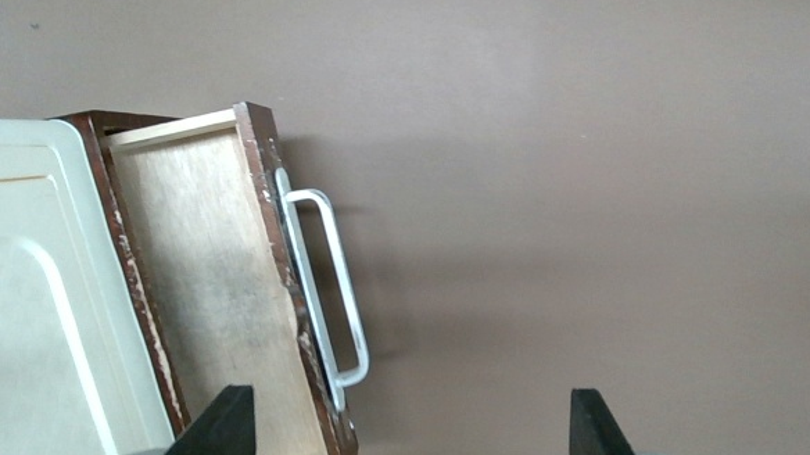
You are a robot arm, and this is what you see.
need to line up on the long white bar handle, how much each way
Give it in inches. Left 2.9 inches; down 6.0 inches.
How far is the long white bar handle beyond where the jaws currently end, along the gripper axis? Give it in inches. Approx. 11.0 inches.
